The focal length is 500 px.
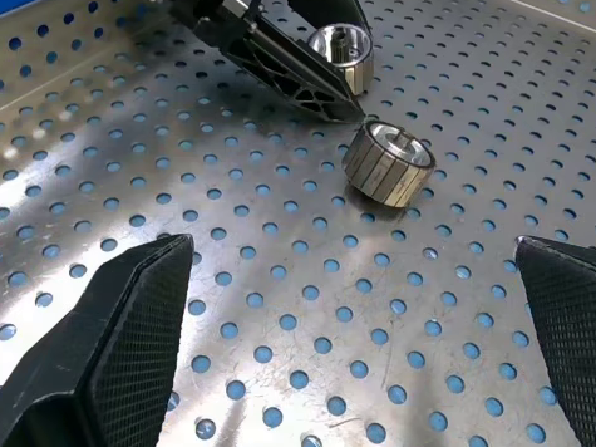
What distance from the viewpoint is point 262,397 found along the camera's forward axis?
0.165 meters

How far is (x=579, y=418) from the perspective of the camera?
0.267ft

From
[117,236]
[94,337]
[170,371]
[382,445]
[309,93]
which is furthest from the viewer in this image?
[309,93]

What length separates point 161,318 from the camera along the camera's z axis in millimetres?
84

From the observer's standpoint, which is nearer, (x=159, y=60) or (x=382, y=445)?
(x=382, y=445)

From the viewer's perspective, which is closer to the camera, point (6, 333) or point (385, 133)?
point (6, 333)

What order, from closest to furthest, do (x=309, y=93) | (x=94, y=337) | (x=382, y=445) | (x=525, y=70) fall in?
(x=94, y=337) < (x=382, y=445) < (x=309, y=93) < (x=525, y=70)

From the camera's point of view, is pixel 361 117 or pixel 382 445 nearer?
pixel 382 445

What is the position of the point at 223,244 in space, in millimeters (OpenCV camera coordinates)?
(-30, 8, 198)

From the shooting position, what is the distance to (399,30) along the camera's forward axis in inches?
12.27

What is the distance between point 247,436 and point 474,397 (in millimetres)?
78

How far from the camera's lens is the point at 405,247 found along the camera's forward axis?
0.207 m

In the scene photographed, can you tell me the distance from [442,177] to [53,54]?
203mm

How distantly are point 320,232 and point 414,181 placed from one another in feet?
0.144

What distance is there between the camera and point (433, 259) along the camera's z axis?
0.672 feet

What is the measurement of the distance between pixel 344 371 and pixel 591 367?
104 millimetres

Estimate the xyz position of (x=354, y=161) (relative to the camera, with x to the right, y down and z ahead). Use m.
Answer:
(0.024, -0.026, 0.207)

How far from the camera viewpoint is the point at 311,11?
10.20 inches

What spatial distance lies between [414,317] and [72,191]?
5.81 inches

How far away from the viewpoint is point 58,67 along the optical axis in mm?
245

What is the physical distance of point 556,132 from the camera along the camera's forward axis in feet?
0.853

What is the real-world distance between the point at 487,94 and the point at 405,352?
16.8cm

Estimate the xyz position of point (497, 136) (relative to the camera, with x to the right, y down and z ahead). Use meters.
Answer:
(0.105, -0.046, 0.257)
